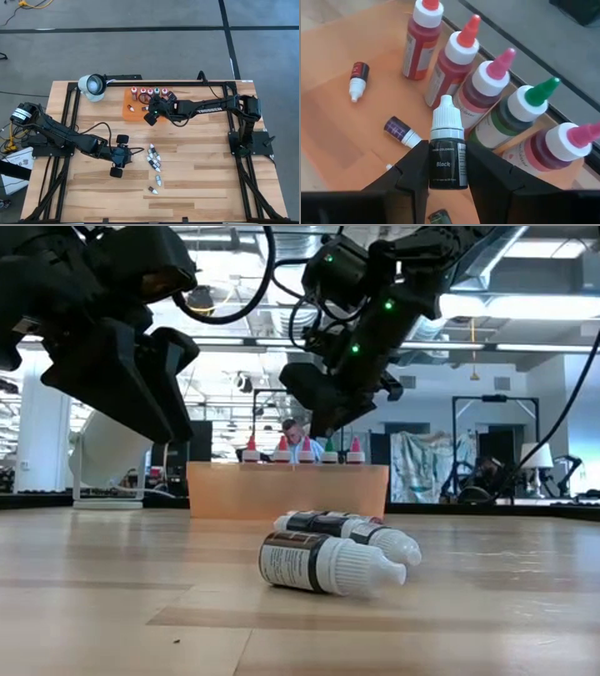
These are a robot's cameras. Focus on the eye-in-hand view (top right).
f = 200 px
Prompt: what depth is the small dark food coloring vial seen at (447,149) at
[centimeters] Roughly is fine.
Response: 10 cm

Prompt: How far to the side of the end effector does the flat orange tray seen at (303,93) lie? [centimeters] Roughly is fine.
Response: 15 cm to the left

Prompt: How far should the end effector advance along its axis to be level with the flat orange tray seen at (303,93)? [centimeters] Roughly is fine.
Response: 12 cm

